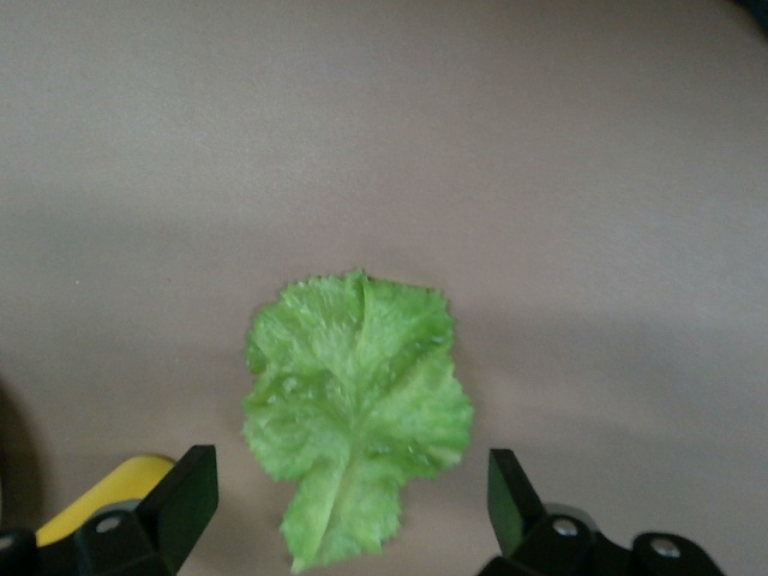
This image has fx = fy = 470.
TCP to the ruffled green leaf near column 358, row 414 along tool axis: 0.071 metres
